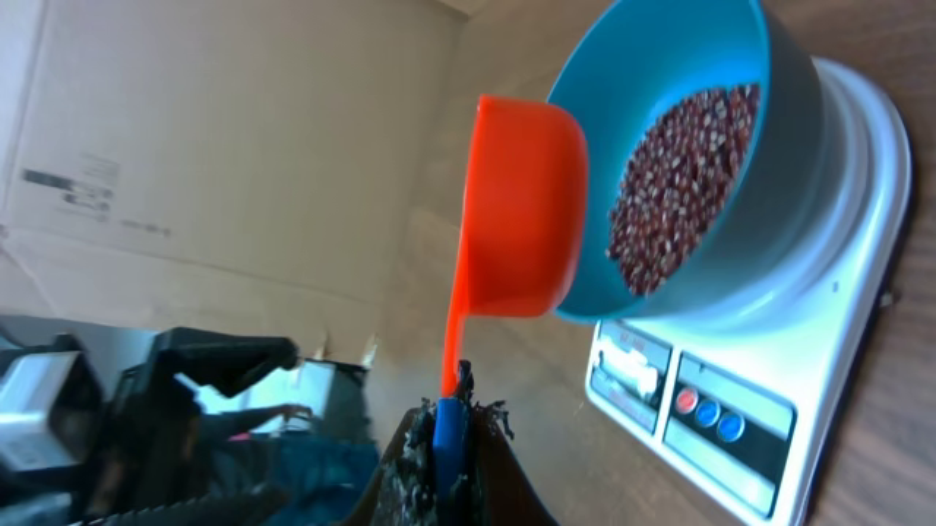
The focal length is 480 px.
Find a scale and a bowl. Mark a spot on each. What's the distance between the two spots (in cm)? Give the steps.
Scale: at (717, 379), depth ≈ 24.0 cm
Bowl: at (664, 50), depth ≈ 25.7 cm
Gap in the image plane ≈ 17.6 cm
Depth gap = 25.7 - 24.0 = 1.7 cm
Total distance = √(gap in the image plane² + depth gap²) = √(17.6² + 1.7²) = 17.7 cm
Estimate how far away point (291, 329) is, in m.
1.012
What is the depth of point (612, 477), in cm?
32.0
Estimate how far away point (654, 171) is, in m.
0.278
